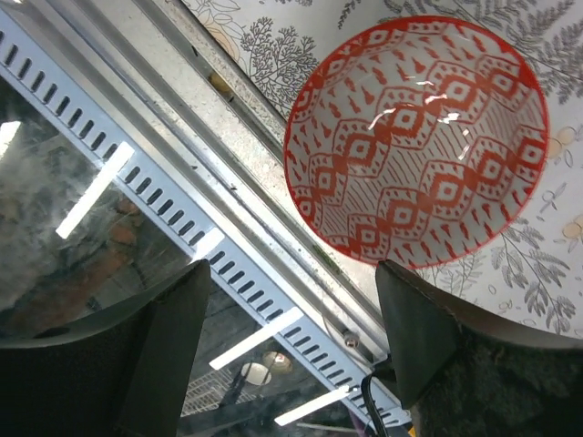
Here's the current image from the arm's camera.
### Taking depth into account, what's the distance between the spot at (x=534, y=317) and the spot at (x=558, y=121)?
Around 13.6 centimeters.

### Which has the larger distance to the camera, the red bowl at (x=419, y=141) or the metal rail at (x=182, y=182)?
The metal rail.

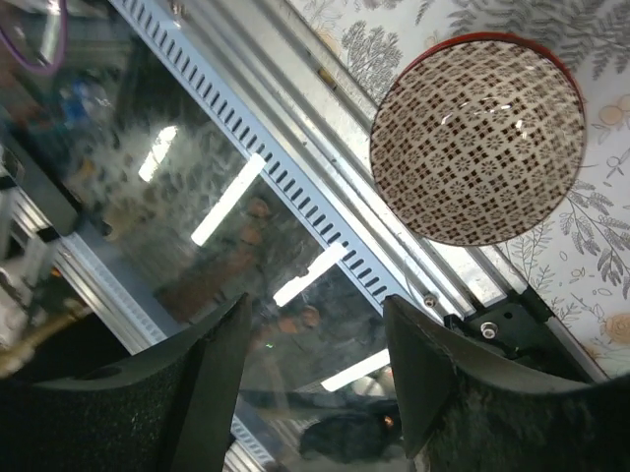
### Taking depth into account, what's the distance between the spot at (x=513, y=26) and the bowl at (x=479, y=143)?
Around 9.8 centimeters.

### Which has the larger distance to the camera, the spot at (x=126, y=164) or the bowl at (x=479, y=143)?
The spot at (x=126, y=164).

